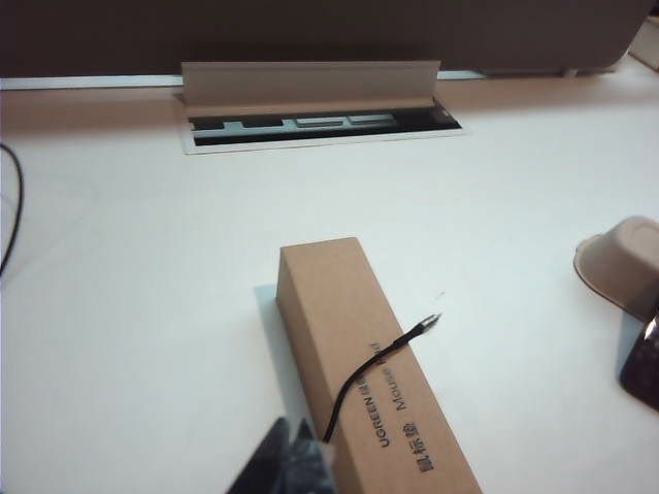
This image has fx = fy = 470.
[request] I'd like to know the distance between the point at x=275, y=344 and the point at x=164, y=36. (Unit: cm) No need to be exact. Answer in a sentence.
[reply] The actual distance between the point at x=275, y=344 and the point at x=164, y=36 is close to 41 centimeters.
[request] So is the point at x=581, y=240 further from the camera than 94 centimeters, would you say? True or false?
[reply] false
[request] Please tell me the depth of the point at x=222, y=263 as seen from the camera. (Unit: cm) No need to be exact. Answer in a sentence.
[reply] Along the camera's viewing axis, the point at x=222, y=263 is 43 centimeters out.
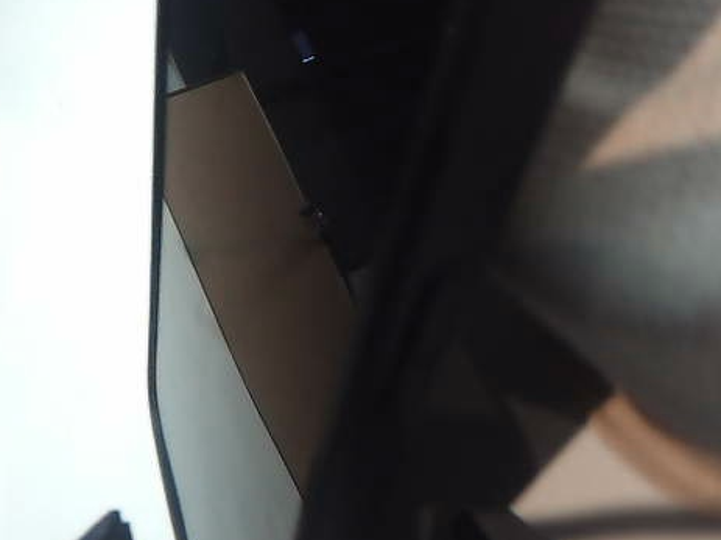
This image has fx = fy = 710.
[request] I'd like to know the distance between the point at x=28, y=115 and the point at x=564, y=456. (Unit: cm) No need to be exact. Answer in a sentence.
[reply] The actual distance between the point at x=28, y=115 and the point at x=564, y=456 is close to 29 centimeters.
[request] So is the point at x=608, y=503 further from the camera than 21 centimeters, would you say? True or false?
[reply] false
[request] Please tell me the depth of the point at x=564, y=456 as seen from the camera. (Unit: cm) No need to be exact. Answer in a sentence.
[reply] Along the camera's viewing axis, the point at x=564, y=456 is 10 centimeters out.
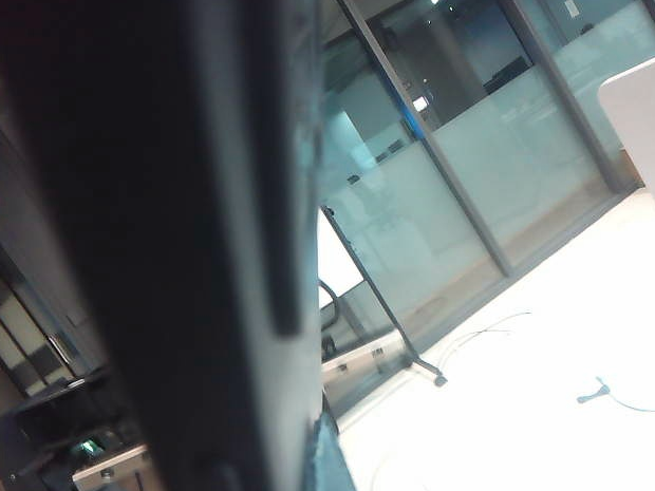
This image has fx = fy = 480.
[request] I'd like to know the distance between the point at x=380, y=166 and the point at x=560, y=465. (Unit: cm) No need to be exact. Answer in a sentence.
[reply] The actual distance between the point at x=380, y=166 and the point at x=560, y=465 is close to 271 centimeters.
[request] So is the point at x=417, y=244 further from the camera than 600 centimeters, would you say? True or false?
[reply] false
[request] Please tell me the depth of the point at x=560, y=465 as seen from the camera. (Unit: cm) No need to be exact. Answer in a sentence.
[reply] Along the camera's viewing axis, the point at x=560, y=465 is 61 centimeters out.
